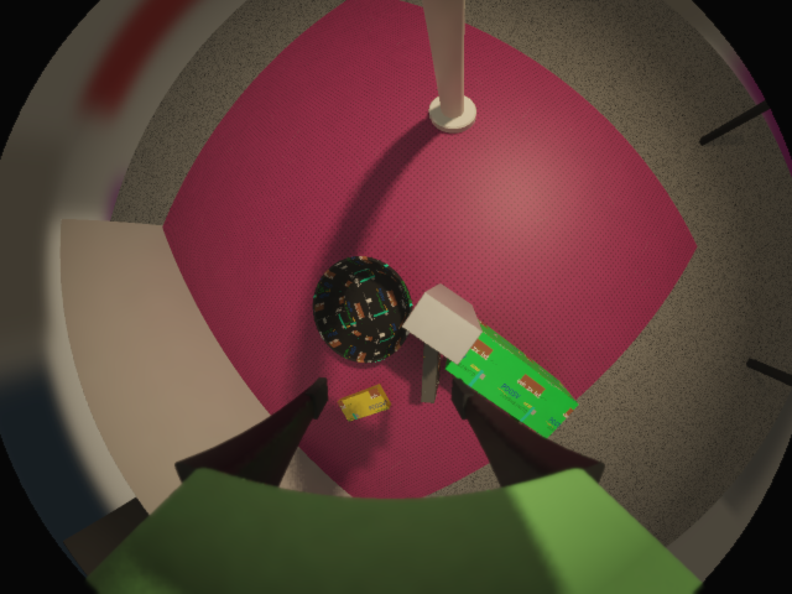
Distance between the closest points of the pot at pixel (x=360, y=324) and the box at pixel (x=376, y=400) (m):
0.082
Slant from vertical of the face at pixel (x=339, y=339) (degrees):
16
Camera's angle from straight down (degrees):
15
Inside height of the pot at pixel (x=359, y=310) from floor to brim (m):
0.073
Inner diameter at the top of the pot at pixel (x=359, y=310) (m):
0.164
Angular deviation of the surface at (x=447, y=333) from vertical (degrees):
90
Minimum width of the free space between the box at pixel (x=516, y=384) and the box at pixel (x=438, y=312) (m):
0.013
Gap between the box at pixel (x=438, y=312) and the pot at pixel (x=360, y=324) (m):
0.013
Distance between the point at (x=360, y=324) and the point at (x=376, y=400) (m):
0.151
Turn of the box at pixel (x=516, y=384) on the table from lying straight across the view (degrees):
34
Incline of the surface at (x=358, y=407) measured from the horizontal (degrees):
0
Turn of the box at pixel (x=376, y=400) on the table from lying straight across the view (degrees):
28
